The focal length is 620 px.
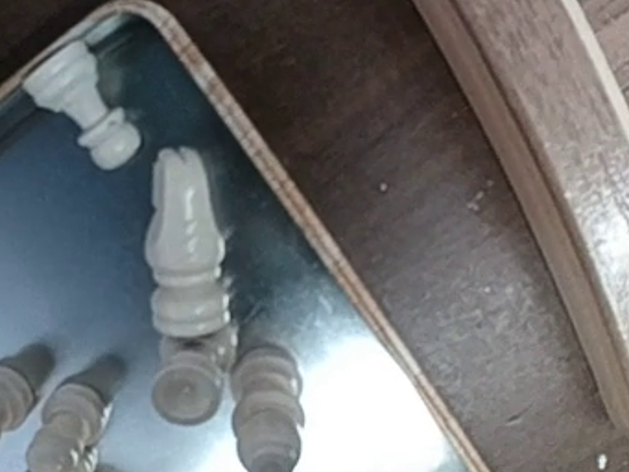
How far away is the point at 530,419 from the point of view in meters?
0.156

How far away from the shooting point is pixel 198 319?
0.418ft

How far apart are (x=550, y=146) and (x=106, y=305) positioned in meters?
0.105

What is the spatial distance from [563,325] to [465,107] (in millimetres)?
62

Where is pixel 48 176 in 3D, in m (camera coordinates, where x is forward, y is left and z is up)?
(0.134, 0.061, 0.014)

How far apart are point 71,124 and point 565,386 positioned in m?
0.141

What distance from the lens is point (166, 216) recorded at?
0.120 meters

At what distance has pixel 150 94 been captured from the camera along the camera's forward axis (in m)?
0.133

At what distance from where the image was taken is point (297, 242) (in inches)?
5.57

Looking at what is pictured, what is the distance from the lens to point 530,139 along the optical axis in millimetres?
118

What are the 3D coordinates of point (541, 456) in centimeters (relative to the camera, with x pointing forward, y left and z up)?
(15.8, -6.4, -6.1)

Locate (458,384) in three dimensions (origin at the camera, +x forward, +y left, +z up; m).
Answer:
(0.152, -0.037, -0.037)

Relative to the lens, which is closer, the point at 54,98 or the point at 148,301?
the point at 54,98

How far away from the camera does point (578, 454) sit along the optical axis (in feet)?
0.523

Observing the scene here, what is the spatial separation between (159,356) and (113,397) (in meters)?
0.017

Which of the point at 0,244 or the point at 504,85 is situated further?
the point at 0,244

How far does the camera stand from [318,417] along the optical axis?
14.9cm

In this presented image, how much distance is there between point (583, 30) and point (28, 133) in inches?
4.88

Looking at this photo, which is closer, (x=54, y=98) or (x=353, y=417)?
(x=54, y=98)

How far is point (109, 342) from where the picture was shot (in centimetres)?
14.2

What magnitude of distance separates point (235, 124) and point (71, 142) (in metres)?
0.041
